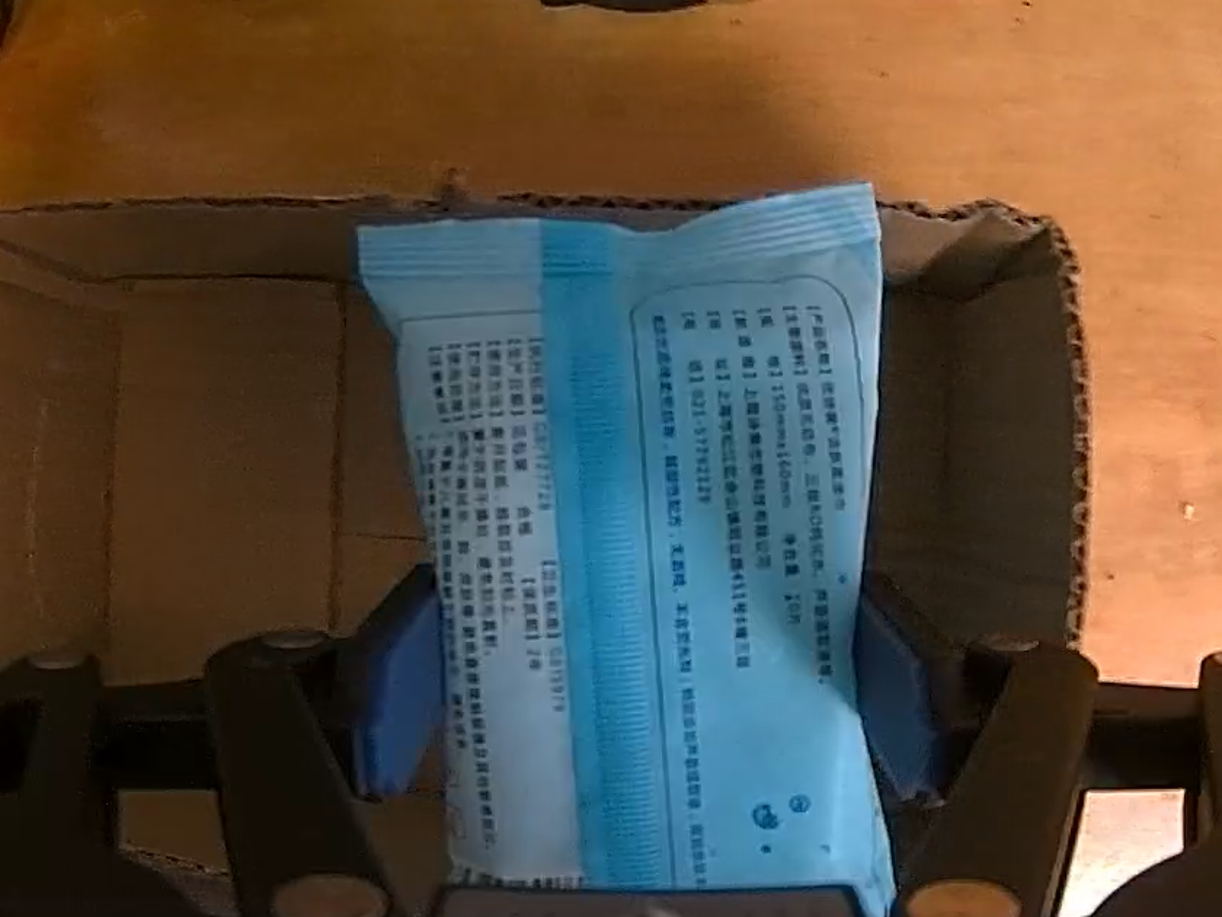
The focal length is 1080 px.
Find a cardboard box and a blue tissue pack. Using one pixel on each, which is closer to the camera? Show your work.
Cardboard box: pixel (159, 396), depth ≈ 26.0 cm
Blue tissue pack: pixel (636, 417), depth ≈ 13.0 cm
Depths: 13.0 < 26.0
Closer: blue tissue pack
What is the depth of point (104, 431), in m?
0.256
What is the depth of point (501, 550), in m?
0.127
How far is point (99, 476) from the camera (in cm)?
25.4
